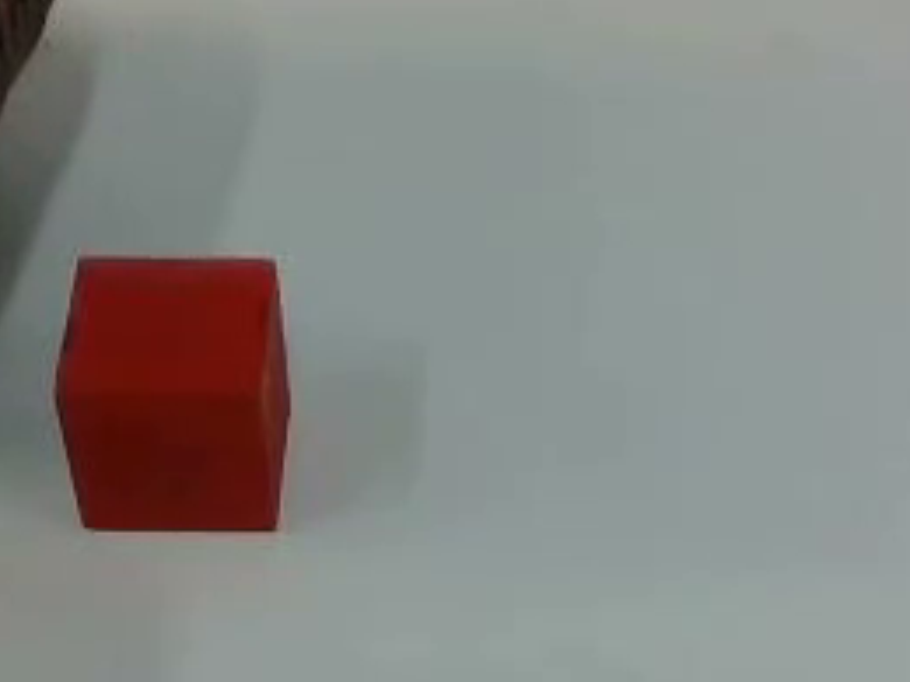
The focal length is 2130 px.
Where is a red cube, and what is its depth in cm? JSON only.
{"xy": [176, 365], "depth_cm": 50.0}
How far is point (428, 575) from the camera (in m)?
0.519
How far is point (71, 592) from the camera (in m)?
0.521
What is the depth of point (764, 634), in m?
0.501
